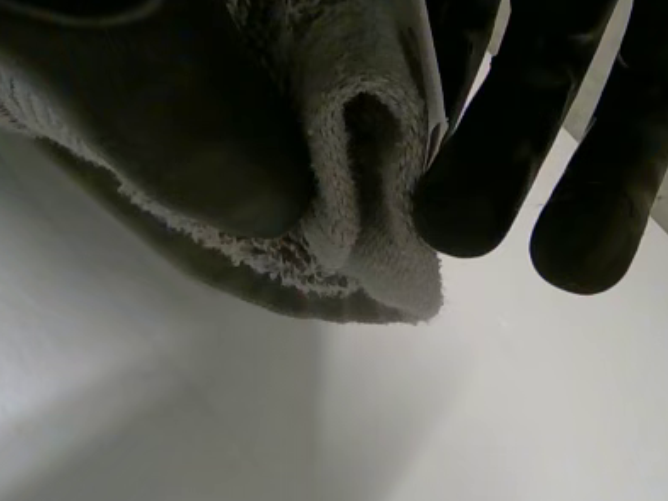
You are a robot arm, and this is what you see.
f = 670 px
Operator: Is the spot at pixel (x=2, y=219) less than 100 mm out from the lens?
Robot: No.
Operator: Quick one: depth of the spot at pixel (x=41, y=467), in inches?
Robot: The camera is 7.4 in from the spot at pixel (x=41, y=467).
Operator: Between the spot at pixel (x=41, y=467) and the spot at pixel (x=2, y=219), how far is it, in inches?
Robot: I get 3.4 in.
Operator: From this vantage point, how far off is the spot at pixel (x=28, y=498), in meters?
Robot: The depth is 0.183 m.
